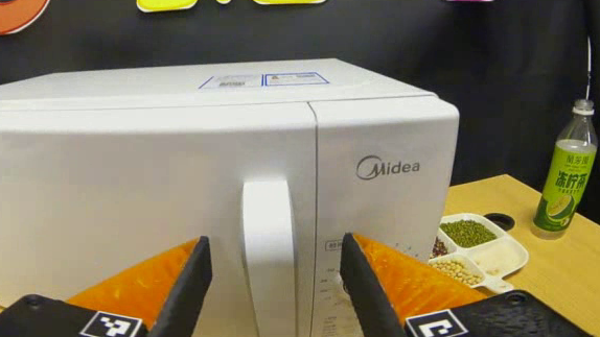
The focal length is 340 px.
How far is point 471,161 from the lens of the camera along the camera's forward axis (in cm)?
66.2

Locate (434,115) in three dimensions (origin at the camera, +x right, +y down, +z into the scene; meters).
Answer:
(0.064, -0.026, 0.147)

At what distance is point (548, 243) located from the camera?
1.142 feet

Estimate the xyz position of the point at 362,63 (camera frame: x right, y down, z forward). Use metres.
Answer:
(0.115, -0.213, 0.568)

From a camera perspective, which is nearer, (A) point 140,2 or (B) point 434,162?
(B) point 434,162

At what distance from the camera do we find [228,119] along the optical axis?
0.143m

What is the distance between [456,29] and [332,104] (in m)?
0.565

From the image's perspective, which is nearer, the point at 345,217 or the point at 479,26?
the point at 345,217

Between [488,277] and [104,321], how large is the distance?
14.13 inches

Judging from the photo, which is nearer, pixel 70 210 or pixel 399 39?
pixel 70 210

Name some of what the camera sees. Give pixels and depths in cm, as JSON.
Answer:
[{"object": "shut microwave", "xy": [161, 187], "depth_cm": 15.0}]

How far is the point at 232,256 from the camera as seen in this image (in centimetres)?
17.0

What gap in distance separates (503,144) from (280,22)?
0.570m

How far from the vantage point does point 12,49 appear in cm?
41.0

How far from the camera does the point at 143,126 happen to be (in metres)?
0.139

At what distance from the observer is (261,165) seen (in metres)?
0.149

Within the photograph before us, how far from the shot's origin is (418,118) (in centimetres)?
14.6

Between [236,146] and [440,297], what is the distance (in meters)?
0.108
